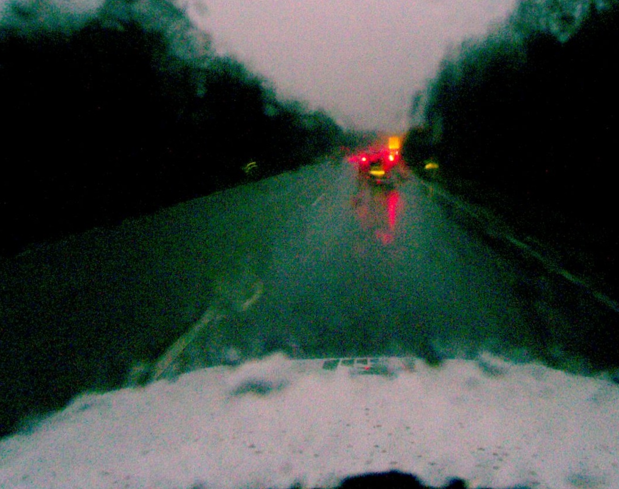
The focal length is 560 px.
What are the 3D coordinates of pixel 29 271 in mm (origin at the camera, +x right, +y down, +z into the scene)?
(-3525, 288, 7767)

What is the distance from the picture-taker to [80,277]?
7.28m

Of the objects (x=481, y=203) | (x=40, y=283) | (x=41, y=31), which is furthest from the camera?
(x=41, y=31)

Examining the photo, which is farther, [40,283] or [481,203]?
[481,203]

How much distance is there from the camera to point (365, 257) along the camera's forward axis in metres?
7.69

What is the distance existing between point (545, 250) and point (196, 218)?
7.61m

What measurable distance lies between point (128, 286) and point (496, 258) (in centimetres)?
462

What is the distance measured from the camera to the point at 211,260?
8.02 metres

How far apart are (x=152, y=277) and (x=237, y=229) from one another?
3808mm

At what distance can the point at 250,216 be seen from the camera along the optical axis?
1282 cm

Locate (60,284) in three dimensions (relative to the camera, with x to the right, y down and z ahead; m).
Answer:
(-2.83, 0.41, 7.02)

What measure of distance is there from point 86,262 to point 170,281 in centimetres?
216

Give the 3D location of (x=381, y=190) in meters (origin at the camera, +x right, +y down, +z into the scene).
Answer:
(3.05, -2.21, 22.93)

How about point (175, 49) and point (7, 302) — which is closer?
point (7, 302)

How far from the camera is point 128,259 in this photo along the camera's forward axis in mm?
8227

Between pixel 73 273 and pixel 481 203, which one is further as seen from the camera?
pixel 481 203

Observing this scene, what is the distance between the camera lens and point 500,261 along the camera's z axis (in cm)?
734

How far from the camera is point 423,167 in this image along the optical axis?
28338mm

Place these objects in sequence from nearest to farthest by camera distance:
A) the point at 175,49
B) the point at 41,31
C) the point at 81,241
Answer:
1. the point at 81,241
2. the point at 41,31
3. the point at 175,49

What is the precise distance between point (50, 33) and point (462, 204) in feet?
49.3

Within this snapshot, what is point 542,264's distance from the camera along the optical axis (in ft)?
23.9

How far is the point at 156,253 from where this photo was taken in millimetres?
8715

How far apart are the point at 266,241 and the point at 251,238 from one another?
13.1 inches
